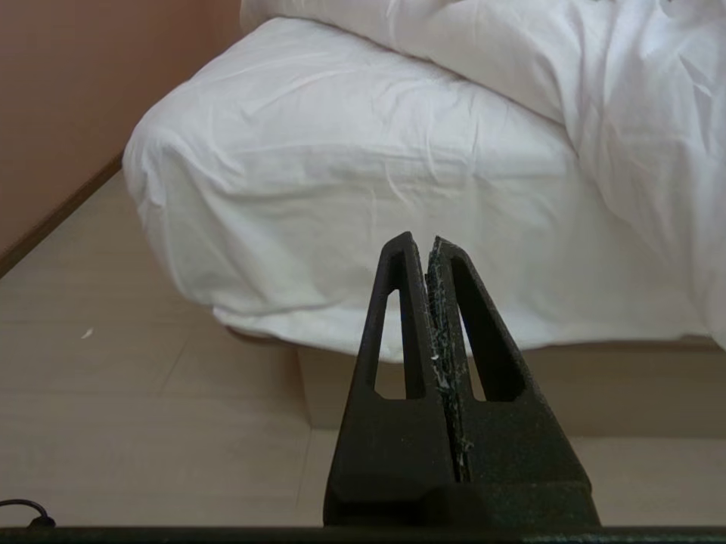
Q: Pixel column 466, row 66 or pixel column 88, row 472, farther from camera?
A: pixel column 88, row 472
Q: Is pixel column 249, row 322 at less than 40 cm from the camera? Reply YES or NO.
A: NO
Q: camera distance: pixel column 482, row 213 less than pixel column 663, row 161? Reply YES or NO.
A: NO
